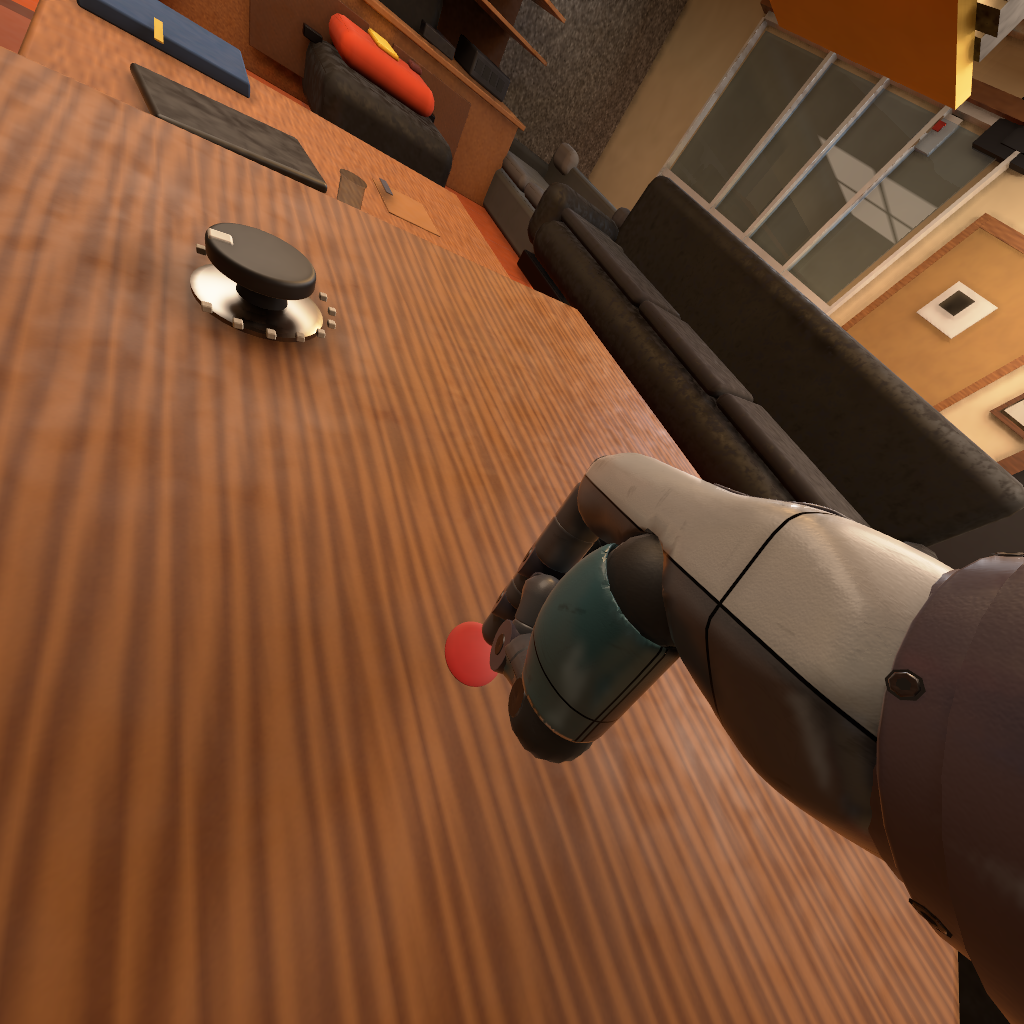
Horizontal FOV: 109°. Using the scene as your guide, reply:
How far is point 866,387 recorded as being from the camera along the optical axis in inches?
88.16

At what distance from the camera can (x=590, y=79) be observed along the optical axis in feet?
14.31

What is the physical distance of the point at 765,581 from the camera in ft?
0.22

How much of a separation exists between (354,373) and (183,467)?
0.15 meters

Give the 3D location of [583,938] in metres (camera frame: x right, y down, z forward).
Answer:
(0.035, 0.210, 0.178)

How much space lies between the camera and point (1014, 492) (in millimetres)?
1872

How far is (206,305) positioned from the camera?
0.837 ft

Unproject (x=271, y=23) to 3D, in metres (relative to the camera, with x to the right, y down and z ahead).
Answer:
(-1.679, -3.410, 2.521)

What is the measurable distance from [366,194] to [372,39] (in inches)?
101.75

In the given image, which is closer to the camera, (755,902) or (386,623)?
(386,623)

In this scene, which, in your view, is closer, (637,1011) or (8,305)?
(637,1011)

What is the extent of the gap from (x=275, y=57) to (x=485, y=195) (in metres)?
1.95

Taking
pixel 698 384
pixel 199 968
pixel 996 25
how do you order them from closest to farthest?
1. pixel 199 968
2. pixel 996 25
3. pixel 698 384

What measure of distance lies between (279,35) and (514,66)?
2.71 m

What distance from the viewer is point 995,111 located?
255.9 centimetres

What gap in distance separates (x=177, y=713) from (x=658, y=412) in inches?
103.73

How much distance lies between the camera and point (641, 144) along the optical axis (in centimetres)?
465.4

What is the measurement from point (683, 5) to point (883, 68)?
4467 millimetres

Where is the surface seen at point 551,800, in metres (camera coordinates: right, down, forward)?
(0.022, 0.164, 0.205)

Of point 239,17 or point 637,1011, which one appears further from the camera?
point 239,17

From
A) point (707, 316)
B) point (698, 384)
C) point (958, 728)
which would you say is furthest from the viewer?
point (707, 316)

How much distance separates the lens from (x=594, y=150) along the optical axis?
197.30 inches

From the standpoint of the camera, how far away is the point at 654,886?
20.9cm
